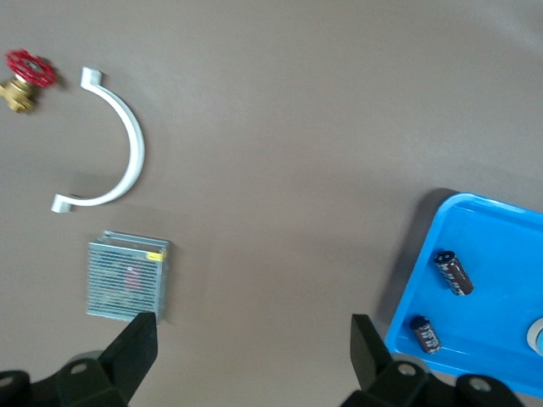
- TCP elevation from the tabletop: 30.8 centimetres
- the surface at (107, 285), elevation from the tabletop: 3.6 centimetres
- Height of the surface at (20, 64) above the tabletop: 4.4 centimetres
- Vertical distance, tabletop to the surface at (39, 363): 0.0 centimetres
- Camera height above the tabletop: 45.5 centimetres
